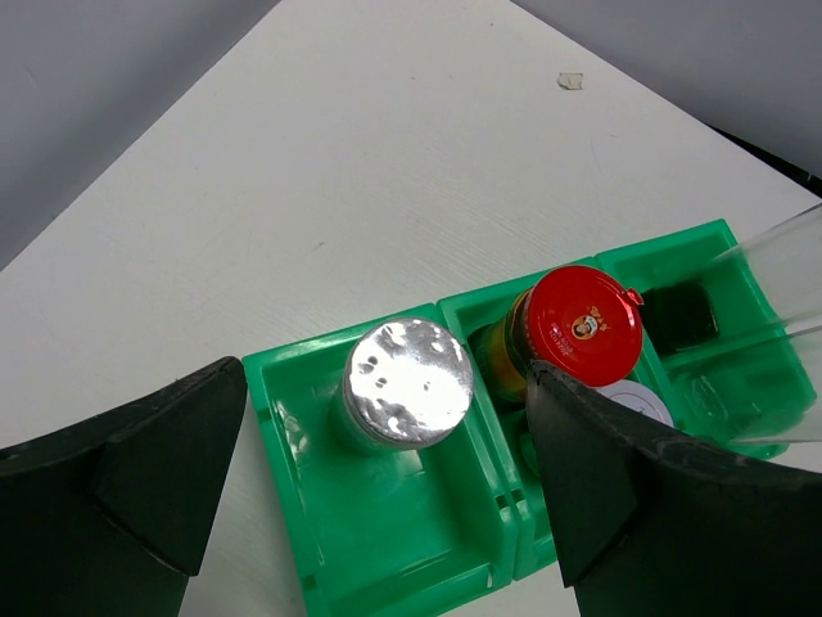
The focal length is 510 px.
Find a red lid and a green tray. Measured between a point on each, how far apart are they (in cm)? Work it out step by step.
Red lid: pixel (583, 324), depth ≈ 25.9 cm
Green tray: pixel (420, 532), depth ≈ 34.2 cm
Offset in the image plane ≈ 16.4 cm
Depth offset = 34.2 - 25.9 = 8.3 cm
Total distance = √(offset in the image plane² + depth offset²) = √(16.4² + 8.3²) = 18.4 cm
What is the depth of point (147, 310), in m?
0.36
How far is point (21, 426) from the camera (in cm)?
32.1
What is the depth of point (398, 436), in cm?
21.3
